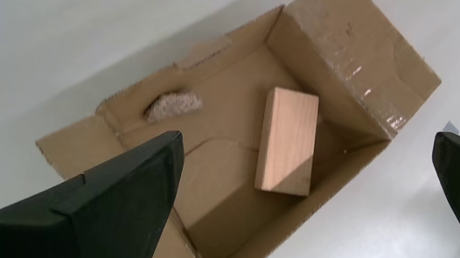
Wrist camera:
(1) Please report the distance between the lens and the pale tan wooden block at pixel (287, 147).
Solution: 16.4 in
(2) Teleop here, how wide is the pale tan wooden block at pixel (287, 147) so I can set the jaws?
Solution: 2.6 in
(3) What would the pale tan wooden block at pixel (287, 147) measure tip to tip?
Solution: 4.9 in
